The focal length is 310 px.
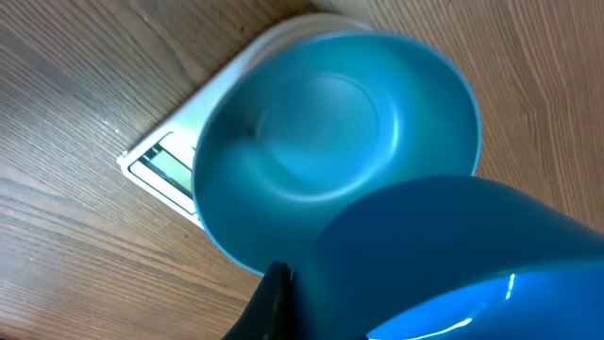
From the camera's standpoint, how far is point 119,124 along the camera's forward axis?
0.234 metres

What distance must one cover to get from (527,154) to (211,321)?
41.9 centimetres

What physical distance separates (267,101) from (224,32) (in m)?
0.058

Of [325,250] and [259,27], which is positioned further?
[259,27]

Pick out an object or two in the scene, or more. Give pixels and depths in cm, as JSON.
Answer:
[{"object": "scoop", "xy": [453, 255], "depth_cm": 6.2}]

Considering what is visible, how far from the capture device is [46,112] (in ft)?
0.722

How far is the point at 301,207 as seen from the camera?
254 mm

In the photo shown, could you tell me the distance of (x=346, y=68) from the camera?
0.667 feet

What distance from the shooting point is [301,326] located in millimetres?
66

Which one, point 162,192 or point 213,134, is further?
point 162,192

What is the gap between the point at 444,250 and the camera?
0.064 m

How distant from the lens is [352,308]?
0.062 m

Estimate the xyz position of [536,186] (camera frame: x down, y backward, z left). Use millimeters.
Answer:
(19, -366, -281)

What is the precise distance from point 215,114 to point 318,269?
9.6cm

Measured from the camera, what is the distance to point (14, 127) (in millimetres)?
221

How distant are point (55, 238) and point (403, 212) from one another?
0.325 m

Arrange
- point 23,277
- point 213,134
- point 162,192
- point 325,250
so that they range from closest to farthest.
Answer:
point 325,250 < point 213,134 < point 162,192 < point 23,277

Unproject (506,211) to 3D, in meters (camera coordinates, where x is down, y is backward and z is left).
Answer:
(0.009, -0.070, -0.047)
